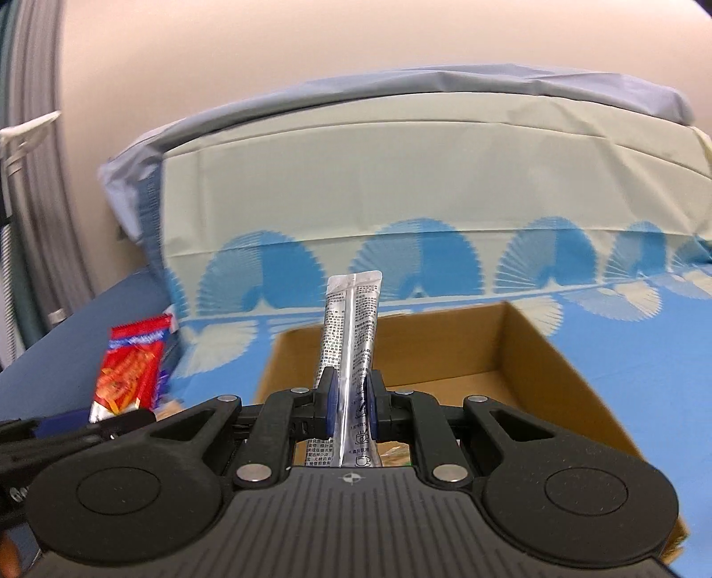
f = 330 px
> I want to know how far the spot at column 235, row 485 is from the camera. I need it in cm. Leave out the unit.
5.3
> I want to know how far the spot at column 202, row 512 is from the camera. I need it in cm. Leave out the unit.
4.3
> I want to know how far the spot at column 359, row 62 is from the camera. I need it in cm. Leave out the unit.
62.6
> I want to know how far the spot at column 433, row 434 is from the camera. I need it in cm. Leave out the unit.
7.2
